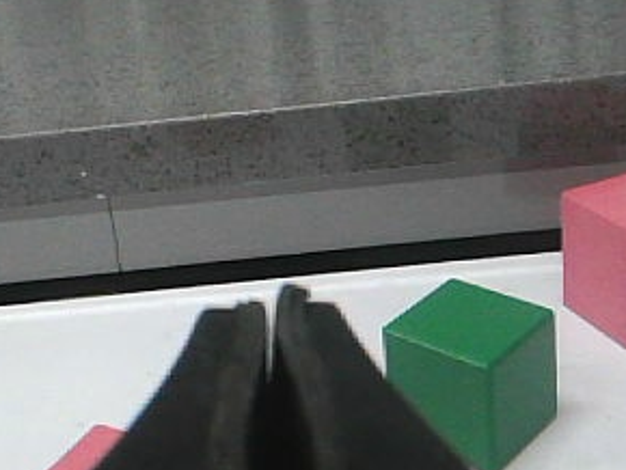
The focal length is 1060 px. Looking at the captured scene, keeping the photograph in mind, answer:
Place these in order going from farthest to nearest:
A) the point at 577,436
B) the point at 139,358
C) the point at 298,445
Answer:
1. the point at 139,358
2. the point at 577,436
3. the point at 298,445

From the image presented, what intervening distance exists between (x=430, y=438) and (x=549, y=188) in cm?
49.0

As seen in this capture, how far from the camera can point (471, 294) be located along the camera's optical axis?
44.6 cm

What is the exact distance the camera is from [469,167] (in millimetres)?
550

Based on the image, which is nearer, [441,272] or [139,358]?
[139,358]

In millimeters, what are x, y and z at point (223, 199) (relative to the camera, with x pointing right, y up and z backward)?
(-47, 19, -558)

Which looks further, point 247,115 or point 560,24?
point 560,24

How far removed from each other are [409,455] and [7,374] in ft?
1.512

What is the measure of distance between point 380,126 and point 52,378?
0.203 meters

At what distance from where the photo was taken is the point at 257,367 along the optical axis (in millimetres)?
108

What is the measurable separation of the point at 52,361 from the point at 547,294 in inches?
9.70

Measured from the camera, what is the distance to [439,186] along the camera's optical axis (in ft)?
1.847

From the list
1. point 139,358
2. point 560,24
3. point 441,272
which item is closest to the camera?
point 139,358

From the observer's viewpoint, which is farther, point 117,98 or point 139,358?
point 117,98

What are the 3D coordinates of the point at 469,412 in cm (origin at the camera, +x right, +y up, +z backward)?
(5.9, -6.7, -41.4)

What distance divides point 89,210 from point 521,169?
0.744 feet

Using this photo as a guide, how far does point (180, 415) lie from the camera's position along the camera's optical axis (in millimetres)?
95

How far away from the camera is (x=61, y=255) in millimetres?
573

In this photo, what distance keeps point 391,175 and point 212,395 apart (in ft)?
1.507

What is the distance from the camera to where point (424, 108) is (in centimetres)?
53.2

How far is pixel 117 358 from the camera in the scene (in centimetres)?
52.1

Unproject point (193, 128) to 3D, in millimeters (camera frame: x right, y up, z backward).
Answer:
(-61, 54, -532)

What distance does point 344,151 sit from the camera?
0.543 metres
